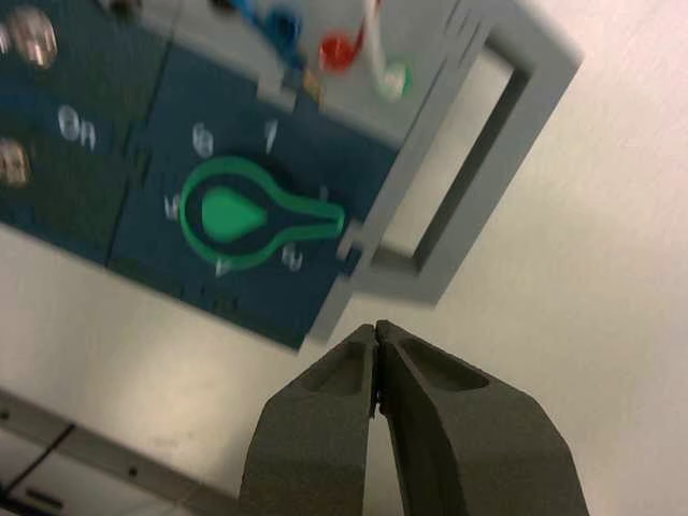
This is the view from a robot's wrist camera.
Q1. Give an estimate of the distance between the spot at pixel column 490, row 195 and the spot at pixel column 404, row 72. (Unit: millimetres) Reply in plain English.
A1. The spot at pixel column 490, row 195 and the spot at pixel column 404, row 72 are 61 millimetres apart.

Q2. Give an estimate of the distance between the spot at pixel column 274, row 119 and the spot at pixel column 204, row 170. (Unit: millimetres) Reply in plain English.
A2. The spot at pixel column 274, row 119 and the spot at pixel column 204, row 170 are 35 millimetres apart.

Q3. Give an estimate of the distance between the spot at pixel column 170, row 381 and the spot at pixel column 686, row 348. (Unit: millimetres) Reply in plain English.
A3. The spot at pixel column 170, row 381 and the spot at pixel column 686, row 348 are 362 millimetres apart.

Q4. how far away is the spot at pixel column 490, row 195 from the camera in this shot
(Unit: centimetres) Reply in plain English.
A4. The distance between the lens and the spot at pixel column 490, row 195 is 18.8 centimetres.

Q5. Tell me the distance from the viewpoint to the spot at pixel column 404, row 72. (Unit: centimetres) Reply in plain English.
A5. From the lens, the spot at pixel column 404, row 72 is about 17.0 centimetres away.

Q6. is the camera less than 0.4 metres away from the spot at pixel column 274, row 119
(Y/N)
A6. Y

